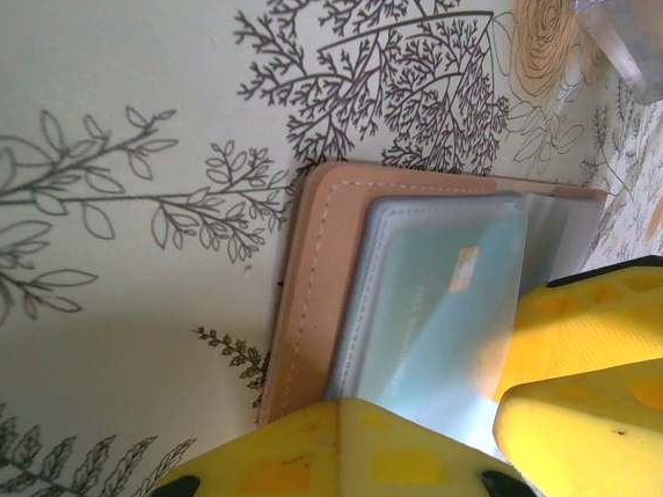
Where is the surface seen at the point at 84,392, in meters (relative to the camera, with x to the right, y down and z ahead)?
(-0.033, 0.019, 0.060)

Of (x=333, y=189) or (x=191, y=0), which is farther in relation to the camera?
(x=333, y=189)

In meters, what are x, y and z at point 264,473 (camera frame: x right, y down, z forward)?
(-0.010, 0.033, 0.064)

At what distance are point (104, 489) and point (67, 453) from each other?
0.035 ft

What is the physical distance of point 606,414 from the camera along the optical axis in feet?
0.266

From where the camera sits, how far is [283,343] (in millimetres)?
79

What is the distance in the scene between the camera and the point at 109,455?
0.066 metres

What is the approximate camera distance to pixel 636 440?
76 mm

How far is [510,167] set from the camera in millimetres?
127

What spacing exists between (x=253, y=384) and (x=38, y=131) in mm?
54

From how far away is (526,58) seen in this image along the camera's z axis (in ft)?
0.372

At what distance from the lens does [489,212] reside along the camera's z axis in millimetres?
105

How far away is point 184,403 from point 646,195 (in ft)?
0.944

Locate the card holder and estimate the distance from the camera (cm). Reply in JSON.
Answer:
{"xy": [310, 269], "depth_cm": 7.7}

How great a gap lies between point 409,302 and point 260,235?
3.8 cm

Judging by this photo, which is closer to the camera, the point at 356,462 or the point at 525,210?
the point at 356,462

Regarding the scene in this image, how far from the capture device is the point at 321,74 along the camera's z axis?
71 millimetres

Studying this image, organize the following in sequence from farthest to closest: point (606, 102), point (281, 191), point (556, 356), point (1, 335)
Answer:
point (606, 102)
point (556, 356)
point (281, 191)
point (1, 335)
